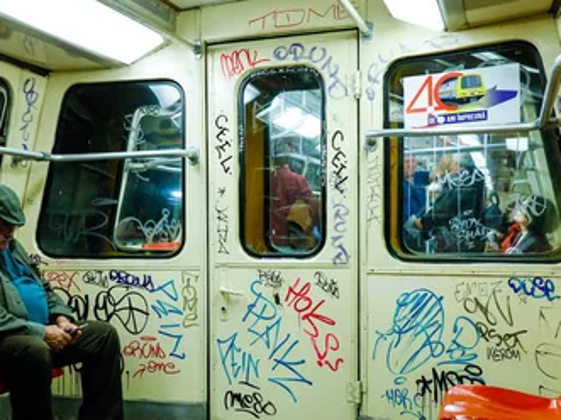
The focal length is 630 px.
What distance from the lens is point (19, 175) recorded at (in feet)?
14.1

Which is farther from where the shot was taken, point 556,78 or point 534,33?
point 534,33

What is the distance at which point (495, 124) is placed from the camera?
3.64 metres

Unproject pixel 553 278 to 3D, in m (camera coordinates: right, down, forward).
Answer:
(1.44, 0.37, 3.50)

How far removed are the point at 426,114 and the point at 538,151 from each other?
2.06ft

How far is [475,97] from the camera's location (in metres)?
3.70

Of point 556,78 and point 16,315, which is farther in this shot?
point 16,315

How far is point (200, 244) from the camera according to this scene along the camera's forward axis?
13.4 feet

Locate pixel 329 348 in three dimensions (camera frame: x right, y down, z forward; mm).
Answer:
(297, 847, 3873)

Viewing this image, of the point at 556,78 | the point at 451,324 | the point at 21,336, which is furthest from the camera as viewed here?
the point at 451,324

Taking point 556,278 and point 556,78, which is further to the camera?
point 556,278

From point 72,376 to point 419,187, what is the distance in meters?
2.65

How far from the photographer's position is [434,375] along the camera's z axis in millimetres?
3673

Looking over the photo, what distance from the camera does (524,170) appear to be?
362cm

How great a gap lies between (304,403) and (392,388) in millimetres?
554

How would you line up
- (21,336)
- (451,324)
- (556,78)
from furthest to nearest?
(451,324)
(21,336)
(556,78)

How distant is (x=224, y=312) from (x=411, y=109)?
66.2 inches

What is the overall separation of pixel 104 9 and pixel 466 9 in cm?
193

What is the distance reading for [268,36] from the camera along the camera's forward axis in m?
4.08

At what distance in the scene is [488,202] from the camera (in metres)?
3.68

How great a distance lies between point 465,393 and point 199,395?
6.01ft

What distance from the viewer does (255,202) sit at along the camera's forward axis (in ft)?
13.4

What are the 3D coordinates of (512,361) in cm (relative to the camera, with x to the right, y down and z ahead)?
(126, 83, 354)
